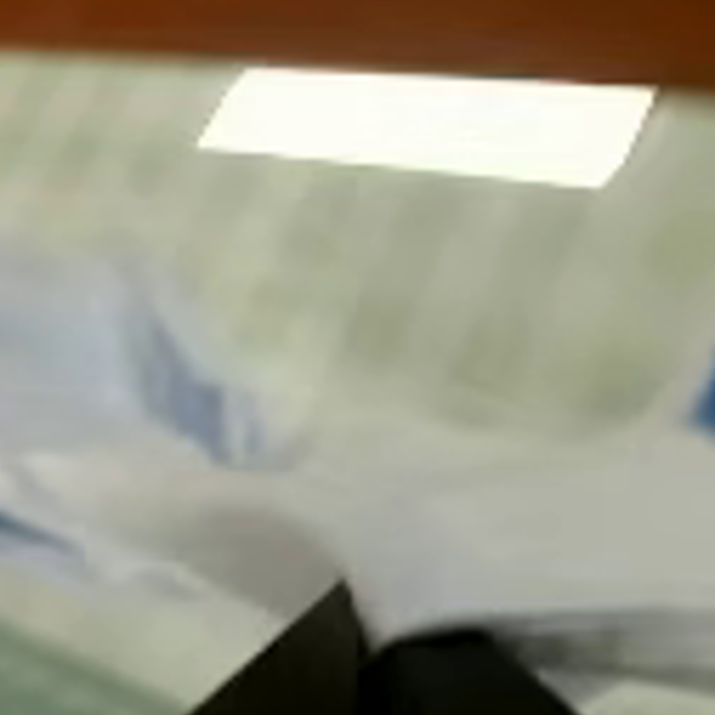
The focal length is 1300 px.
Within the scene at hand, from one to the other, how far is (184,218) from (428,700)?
0.70m

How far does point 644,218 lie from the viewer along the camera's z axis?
0.69 meters

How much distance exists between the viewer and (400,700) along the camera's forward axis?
0.568 feet

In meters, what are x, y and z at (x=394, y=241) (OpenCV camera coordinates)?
(0.021, -0.067, 0.753)

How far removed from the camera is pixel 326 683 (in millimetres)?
151

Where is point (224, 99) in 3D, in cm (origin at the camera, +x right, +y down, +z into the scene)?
(-9.0, -17.4, 87.5)

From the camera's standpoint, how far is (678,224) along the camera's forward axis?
68.1cm

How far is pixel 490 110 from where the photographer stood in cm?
77.5

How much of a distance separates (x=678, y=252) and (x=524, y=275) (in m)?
0.08

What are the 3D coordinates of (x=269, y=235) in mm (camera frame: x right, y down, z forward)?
(-54, -75, 794)

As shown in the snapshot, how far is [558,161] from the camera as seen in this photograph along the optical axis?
733mm

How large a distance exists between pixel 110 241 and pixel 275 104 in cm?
14.0

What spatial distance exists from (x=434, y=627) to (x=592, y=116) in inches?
23.85

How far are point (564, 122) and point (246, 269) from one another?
0.21 m

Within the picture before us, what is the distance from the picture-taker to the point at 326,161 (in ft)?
2.64

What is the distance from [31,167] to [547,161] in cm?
38.4

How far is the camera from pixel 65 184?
2.937 feet

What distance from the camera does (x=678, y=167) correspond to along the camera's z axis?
2.288 feet
